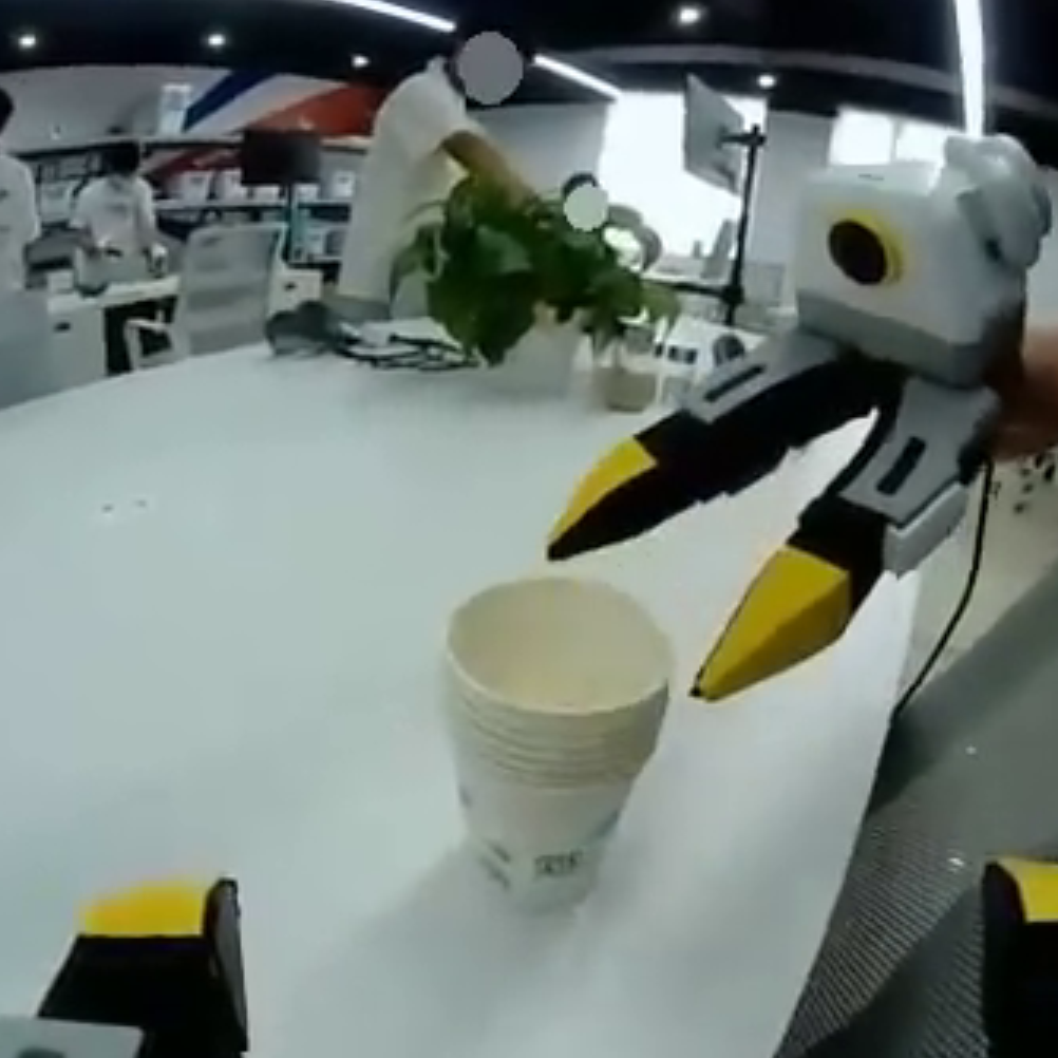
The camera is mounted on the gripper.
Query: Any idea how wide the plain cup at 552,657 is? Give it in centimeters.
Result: 6.2 cm
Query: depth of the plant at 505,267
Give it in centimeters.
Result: 75.8 cm
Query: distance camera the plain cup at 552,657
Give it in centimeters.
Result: 23.4 cm
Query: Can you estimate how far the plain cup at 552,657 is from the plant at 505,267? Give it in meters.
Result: 0.668 m
